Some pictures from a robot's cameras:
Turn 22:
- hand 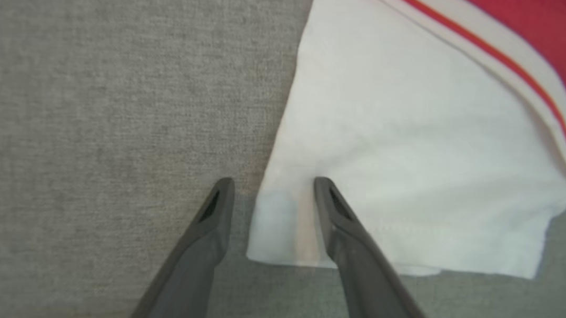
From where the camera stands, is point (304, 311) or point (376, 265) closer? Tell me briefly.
That would be point (376, 265).
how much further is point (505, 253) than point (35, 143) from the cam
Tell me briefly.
2.8 cm farther.
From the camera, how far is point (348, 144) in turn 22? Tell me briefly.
Point (348, 144) in turn 22 sits about 10.0 cm away.
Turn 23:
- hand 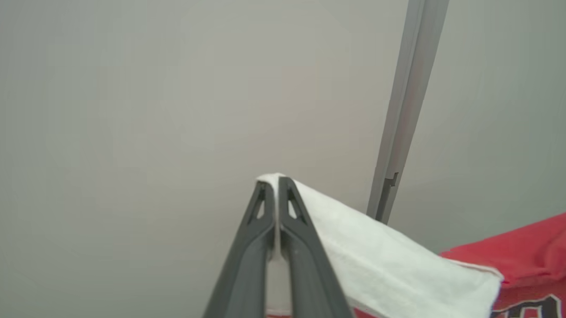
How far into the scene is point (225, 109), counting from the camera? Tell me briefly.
It's roughly 35.7 cm from the lens.
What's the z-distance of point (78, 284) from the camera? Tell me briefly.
Maybe 40.7 cm.
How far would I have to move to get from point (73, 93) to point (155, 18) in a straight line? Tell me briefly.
About 12.7 cm, straight-line.
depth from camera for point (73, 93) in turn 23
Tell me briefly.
Roughly 28.8 cm from the viewpoint.
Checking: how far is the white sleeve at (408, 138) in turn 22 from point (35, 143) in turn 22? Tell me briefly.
Roughly 13.9 cm.
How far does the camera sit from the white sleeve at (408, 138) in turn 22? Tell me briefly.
The white sleeve at (408, 138) in turn 22 sits about 10.6 cm away.
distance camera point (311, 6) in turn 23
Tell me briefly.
Close to 32.6 cm.
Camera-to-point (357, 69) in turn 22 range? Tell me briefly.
It's roughly 10.5 cm from the lens.
